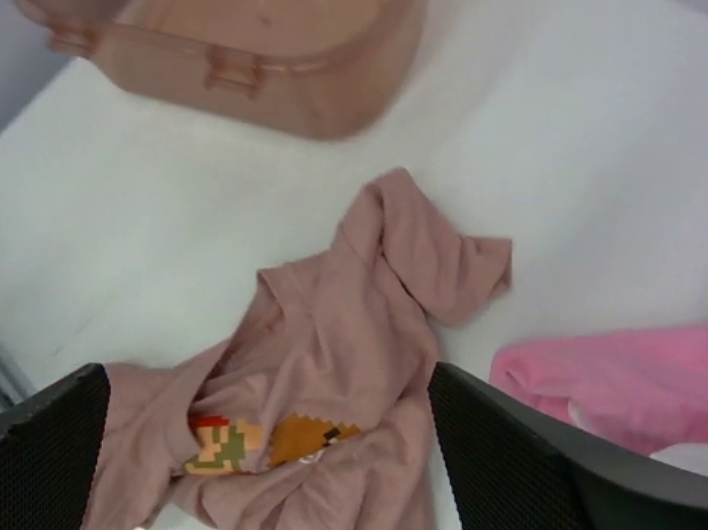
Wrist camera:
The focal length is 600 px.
Direction to move the gripper sideways, toward the brighter pink garment at pixel (647, 389): right.
To line the mauve cloth at pixel (309, 404) up with the gripper, the robot's other arm would have to move it in this image to the left.
